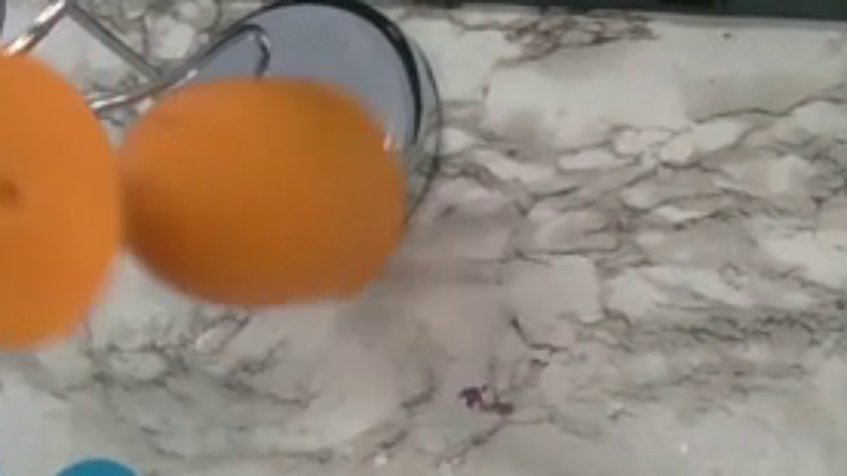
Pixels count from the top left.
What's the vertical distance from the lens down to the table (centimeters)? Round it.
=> The lens's height over the table is 43cm.
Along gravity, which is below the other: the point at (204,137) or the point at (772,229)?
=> The one that's lower is the point at (772,229).
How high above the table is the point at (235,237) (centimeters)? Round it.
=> Relative to the table, the height of the point at (235,237) is 15cm.
